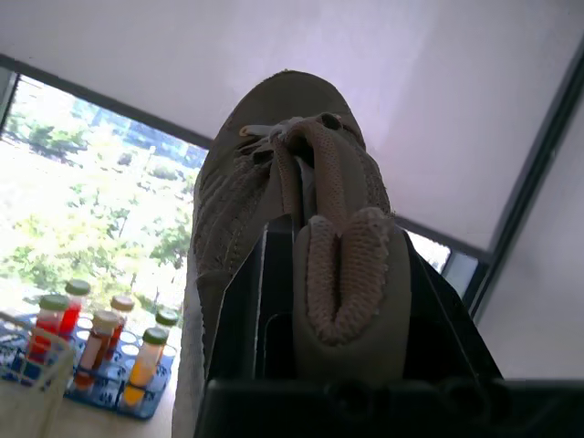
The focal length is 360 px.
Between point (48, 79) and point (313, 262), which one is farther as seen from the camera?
point (48, 79)

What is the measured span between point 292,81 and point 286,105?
0.052 ft

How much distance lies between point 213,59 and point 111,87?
24.3cm

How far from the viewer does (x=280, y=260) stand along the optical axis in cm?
6.7

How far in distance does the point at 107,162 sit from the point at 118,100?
0.160 meters

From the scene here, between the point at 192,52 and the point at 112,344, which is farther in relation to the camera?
the point at 192,52

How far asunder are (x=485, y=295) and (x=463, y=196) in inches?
10.02

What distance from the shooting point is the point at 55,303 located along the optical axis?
529 mm

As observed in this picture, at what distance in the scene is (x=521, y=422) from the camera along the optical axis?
4.6 cm

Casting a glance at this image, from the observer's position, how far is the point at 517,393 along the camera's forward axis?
0.048m

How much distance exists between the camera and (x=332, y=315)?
6.1 cm

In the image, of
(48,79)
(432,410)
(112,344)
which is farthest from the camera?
(48,79)

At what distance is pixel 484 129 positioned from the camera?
86.0 cm

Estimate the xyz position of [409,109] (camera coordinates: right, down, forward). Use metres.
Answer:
(0.277, -0.262, 0.845)

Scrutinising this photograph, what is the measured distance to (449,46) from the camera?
825 mm

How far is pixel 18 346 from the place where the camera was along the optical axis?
50.9 cm

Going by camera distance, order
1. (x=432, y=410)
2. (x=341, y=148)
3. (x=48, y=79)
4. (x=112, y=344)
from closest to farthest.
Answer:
(x=432, y=410)
(x=341, y=148)
(x=112, y=344)
(x=48, y=79)

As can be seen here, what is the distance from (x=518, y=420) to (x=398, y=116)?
34.41 inches

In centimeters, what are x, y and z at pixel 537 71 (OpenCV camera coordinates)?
(58.8, -35.4, 84.5)

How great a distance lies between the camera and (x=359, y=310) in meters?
0.061

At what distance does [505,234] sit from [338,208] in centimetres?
95.6

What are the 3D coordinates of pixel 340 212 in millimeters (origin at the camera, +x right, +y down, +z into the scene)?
(10, -2, 75)

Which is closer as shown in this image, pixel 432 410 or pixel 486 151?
pixel 432 410
